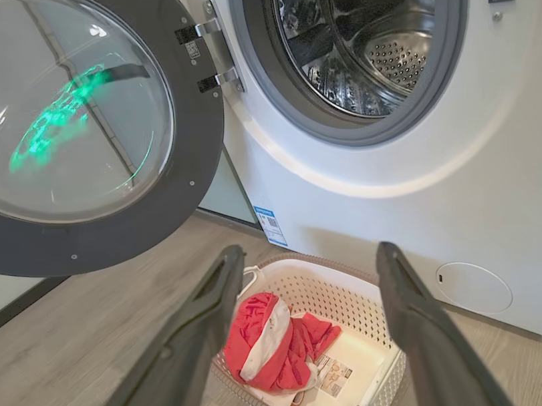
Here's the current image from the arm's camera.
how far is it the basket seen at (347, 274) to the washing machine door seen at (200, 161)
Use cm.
30 cm
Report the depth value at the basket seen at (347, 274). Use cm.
50 cm
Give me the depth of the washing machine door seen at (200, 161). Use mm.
557 mm
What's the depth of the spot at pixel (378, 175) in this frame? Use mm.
470 mm
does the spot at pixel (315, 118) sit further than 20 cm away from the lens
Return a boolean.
true
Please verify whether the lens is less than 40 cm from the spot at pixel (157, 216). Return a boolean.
false
